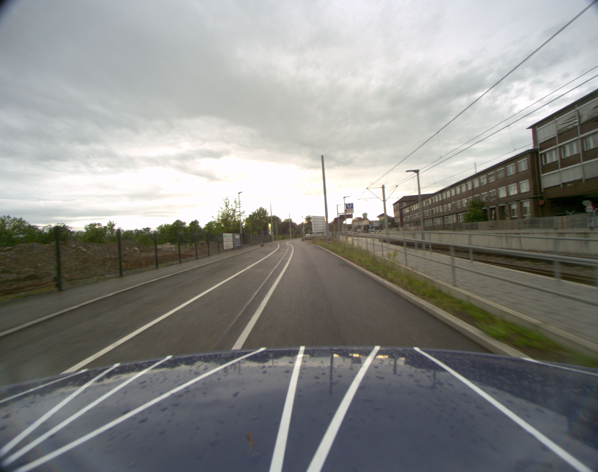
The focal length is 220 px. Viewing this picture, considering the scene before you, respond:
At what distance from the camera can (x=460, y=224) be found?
60635 millimetres

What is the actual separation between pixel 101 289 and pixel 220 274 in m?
3.97

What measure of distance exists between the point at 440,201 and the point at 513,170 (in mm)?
30517

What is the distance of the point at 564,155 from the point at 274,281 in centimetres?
5584

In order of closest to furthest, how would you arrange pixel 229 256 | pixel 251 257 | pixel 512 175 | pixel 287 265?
pixel 287 265 < pixel 251 257 < pixel 229 256 < pixel 512 175

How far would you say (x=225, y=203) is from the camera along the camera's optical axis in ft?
200

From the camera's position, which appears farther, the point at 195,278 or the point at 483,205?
the point at 483,205

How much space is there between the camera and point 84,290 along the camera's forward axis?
7879 mm

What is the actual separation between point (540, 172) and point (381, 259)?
48320mm

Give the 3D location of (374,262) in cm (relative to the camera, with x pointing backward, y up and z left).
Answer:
(-979, -118, -336)

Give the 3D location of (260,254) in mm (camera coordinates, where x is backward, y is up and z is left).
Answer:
(-20189, -1686, 3548)

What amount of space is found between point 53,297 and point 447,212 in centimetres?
8062

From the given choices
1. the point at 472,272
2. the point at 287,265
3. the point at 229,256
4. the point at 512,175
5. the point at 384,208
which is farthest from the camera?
the point at 512,175

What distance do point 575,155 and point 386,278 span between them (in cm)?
4657

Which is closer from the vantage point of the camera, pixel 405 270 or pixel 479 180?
pixel 405 270

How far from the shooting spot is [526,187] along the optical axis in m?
38.8

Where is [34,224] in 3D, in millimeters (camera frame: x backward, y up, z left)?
(-71305, 3486, 83341)

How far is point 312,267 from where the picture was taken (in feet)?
36.4

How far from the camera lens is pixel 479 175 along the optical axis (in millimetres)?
51076

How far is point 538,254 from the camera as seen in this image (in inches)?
491

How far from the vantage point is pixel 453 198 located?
63.1m

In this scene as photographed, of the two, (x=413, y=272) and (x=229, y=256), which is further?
(x=229, y=256)

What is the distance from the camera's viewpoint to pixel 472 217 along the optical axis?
171 feet
